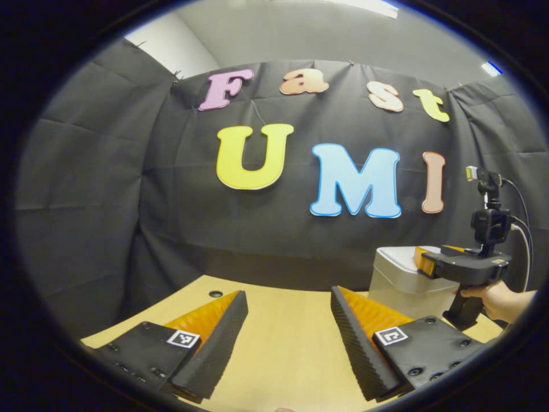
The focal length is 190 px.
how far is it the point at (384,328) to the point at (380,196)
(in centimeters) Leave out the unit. 44.4
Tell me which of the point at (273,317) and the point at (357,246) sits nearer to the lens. point at (273,317)
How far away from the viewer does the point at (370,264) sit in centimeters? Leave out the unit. 45.5
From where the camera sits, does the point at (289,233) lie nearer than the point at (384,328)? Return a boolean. false
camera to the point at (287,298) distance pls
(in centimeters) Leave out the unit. 45.2
